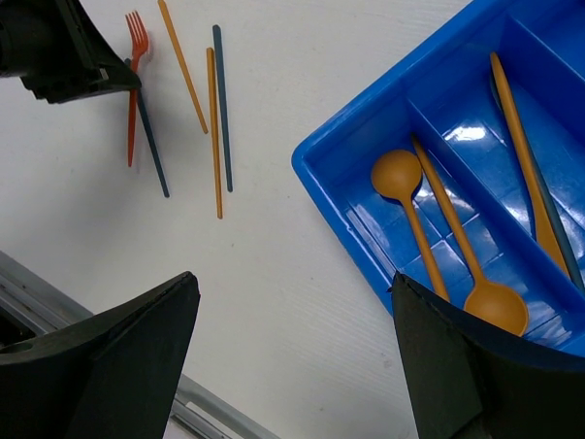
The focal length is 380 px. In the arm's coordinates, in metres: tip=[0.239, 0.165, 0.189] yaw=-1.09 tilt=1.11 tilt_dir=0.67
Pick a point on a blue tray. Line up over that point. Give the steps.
Blue tray: pixel (580, 133)
Spot straight below the gripper: (379, 297)
Offset right in the image ≈ 0.148 m
Offset up in the image ≈ 0.111 m
Image right, in the arm's axes = (cos(yaw), sin(yaw)) = (cos(-1.09), sin(-1.09)) = (0.462, -0.887)
Image up, in the arm's axes = (-sin(yaw), cos(yaw)) = (0.887, 0.462)
Move = offset right × image right + offset up × image up = 0.148 × (0.462, -0.887) + 0.111 × (0.887, 0.462) = (0.167, -0.080) m
Target = tip + move = (0.239, 0.165) + (0.167, -0.080) = (0.406, 0.085) m
Length of the move = √(0.167² + (-0.080)²) = 0.185 m
Lined up before moving (within 0.02 m)? 0.185 ≥ 0.02, so no
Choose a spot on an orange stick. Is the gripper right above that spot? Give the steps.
Orange stick: pixel (210, 50)
Spot straight below the gripper: (379, 297)
Offset right in the image ≈ -0.173 m
Offset up in the image ≈ 0.261 m
Image right, in the arm's axes = (cos(yaw), sin(yaw)) = (cos(-1.09), sin(-1.09)) = (0.462, -0.887)
Image up, in the arm's axes = (-sin(yaw), cos(yaw)) = (0.887, 0.462)
Move = offset right × image right + offset up × image up = -0.173 × (0.462, -0.887) + 0.261 × (0.887, 0.462) = (0.152, 0.274) m
Target = tip + move = (0.239, 0.165) + (0.152, 0.274) = (0.391, 0.439) m
Length of the move = √(0.152² + 0.274²) = 0.313 m
Lined up (within 0.02 m)? 0.313 ≥ 0.02, so no
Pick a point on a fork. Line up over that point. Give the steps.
Fork: pixel (139, 34)
Spot straight below the gripper: (379, 297)
Offset right in the image ≈ -0.273 m
Offset up in the image ≈ 0.308 m
Image right, in the arm's axes = (cos(yaw), sin(yaw)) = (cos(-1.09), sin(-1.09)) = (0.462, -0.887)
Image up, in the arm's axes = (-sin(yaw), cos(yaw)) = (0.887, 0.462)
Move = offset right × image right + offset up × image up = -0.273 × (0.462, -0.887) + 0.308 × (0.887, 0.462) = (0.147, 0.384) m
Target = tip + move = (0.239, 0.165) + (0.147, 0.384) = (0.386, 0.549) m
Length of the move = √(0.147² + 0.384²) = 0.411 m
Lined up before moving (within 0.02 m)? 0.411 ≥ 0.02, so no
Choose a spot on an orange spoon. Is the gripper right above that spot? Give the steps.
Orange spoon: pixel (492, 301)
Spot straight below the gripper: (379, 297)
Offset right in the image ≈ 0.082 m
Offset up in the image ≈ -0.005 m
Image right, in the arm's axes = (cos(yaw), sin(yaw)) = (cos(-1.09), sin(-1.09)) = (0.462, -0.887)
Image up, in the arm's axes = (-sin(yaw), cos(yaw)) = (0.887, 0.462)
Move = offset right × image right + offset up × image up = 0.082 × (0.462, -0.887) + (-0.005) × (0.887, 0.462) = (0.033, -0.075) m
Target = tip + move = (0.239, 0.165) + (0.033, -0.075) = (0.272, 0.090) m
Length of the move = √(0.033² + (-0.075)²) = 0.082 m
Lined up (within 0.02 m)? 0.082 ≥ 0.02, so no
